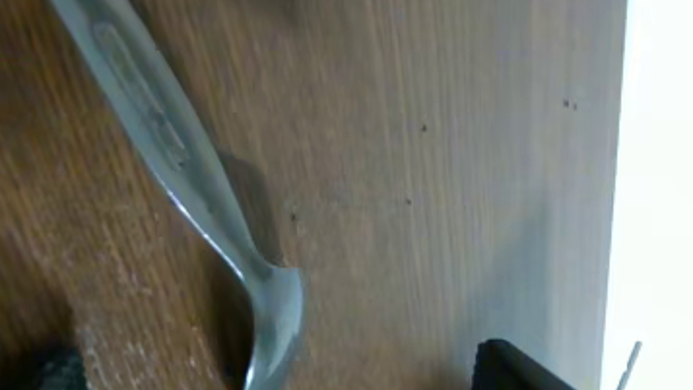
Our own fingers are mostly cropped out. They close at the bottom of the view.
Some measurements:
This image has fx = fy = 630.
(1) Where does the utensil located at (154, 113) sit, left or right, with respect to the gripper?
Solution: left
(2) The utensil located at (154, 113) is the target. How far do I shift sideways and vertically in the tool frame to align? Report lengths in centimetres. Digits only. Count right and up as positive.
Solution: (-1.8, 3.7)
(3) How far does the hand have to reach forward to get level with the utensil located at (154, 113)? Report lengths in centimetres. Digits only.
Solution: 1.5
